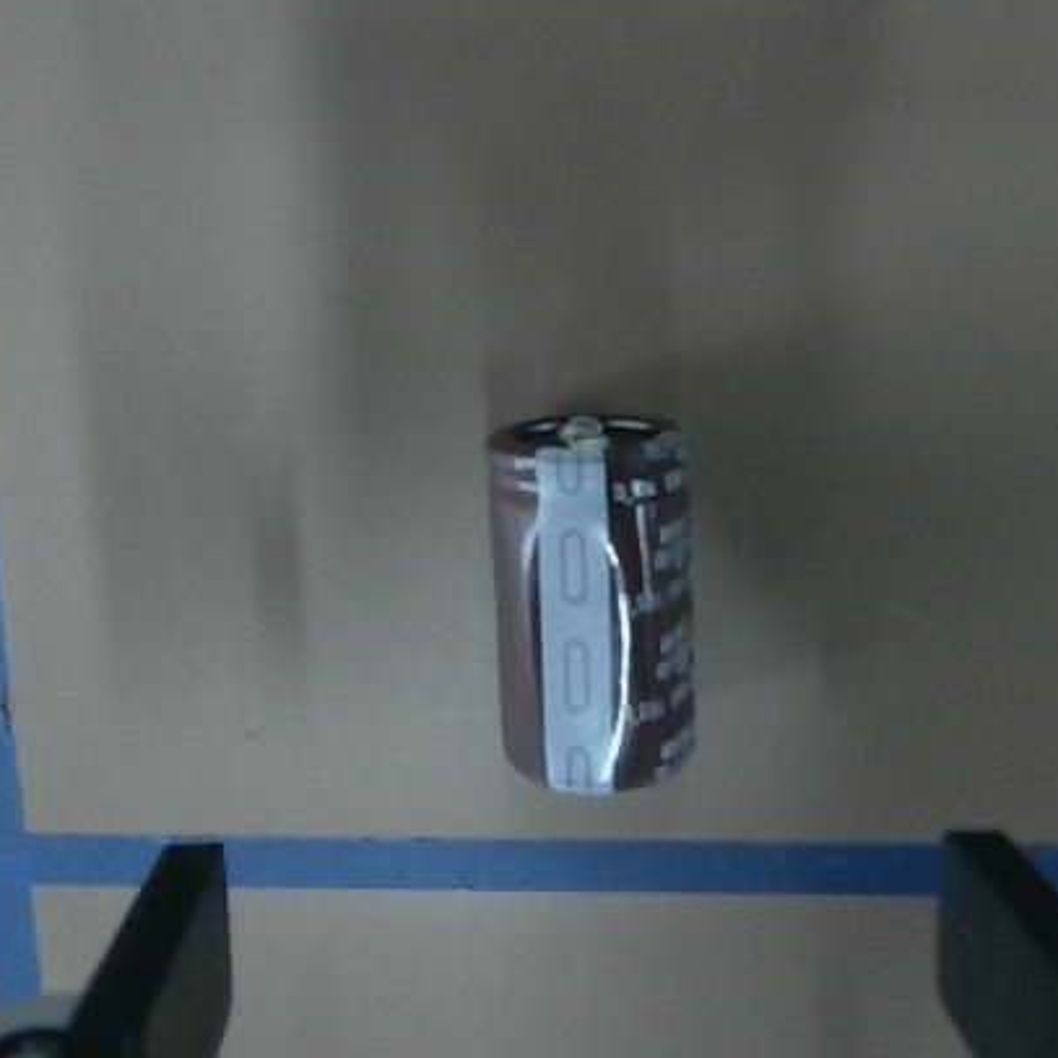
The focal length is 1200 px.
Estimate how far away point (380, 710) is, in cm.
20.5
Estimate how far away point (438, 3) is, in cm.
18.2
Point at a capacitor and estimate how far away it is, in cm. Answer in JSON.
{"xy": [591, 544], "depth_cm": 16.8}
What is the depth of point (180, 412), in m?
0.197
